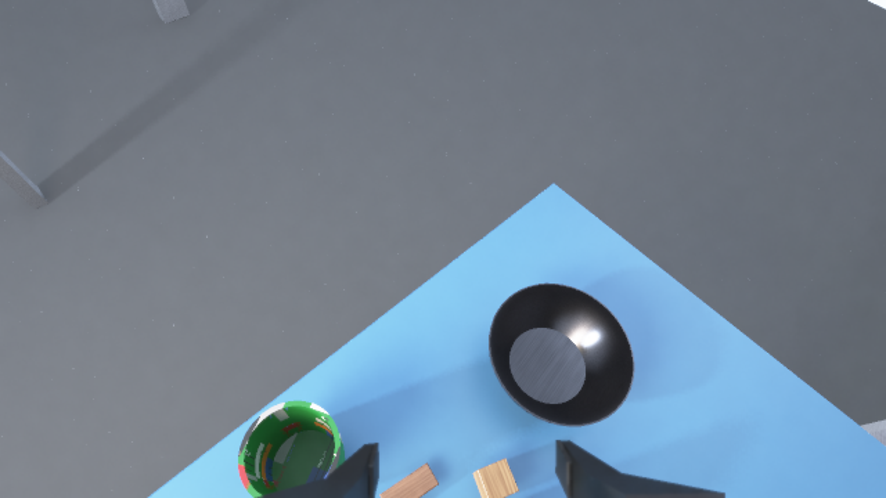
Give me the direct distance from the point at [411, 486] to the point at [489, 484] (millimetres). 77mm
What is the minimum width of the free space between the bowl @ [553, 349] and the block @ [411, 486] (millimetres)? 107mm
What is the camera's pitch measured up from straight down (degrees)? 33 deg
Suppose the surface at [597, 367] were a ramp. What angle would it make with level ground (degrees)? 49 deg
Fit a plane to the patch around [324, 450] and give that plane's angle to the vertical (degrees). 90 deg
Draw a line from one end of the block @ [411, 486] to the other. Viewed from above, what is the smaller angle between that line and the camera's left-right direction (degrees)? 32 deg
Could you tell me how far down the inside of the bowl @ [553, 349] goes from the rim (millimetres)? 53mm
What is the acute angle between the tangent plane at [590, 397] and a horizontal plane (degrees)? 50 deg
